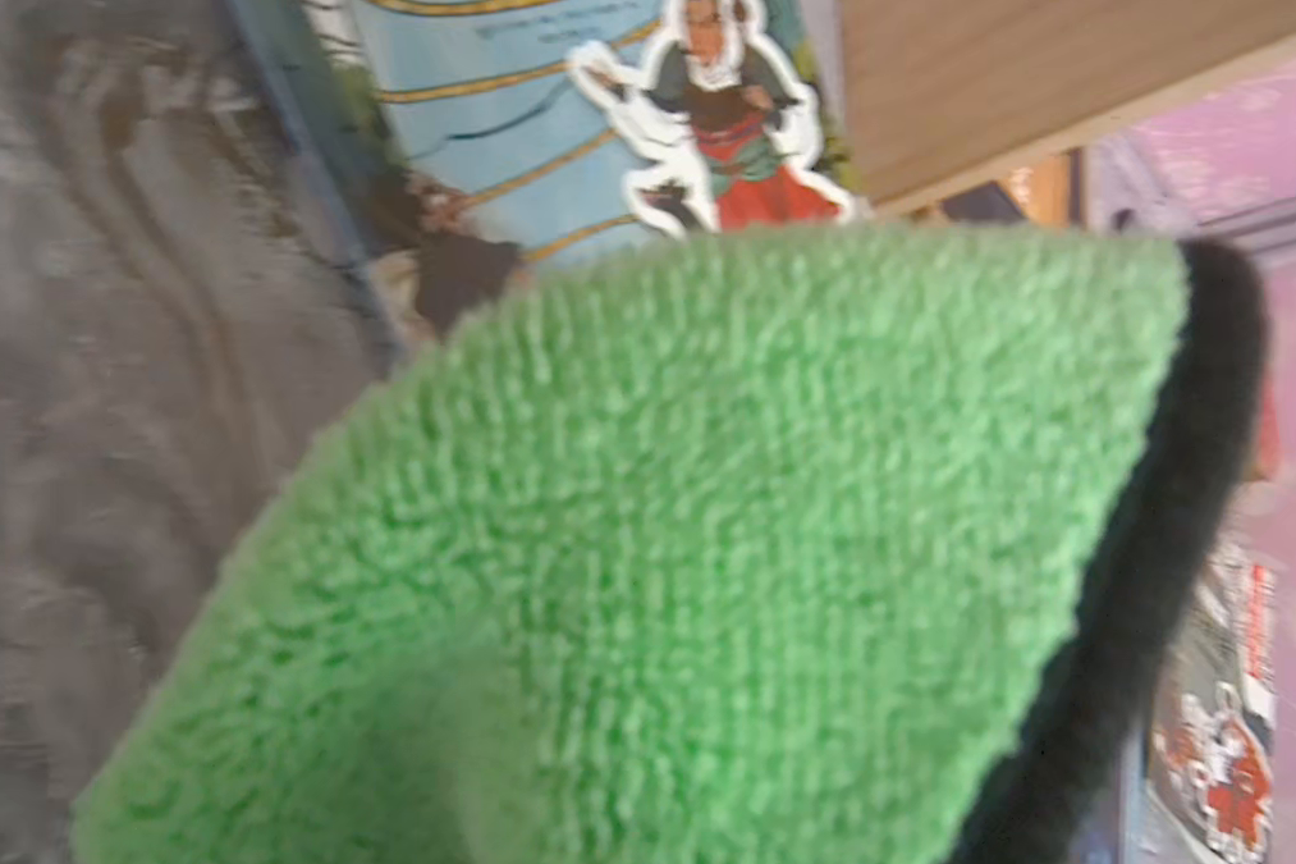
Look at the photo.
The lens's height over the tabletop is 180 mm.
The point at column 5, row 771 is 0 mm above the tabletop.
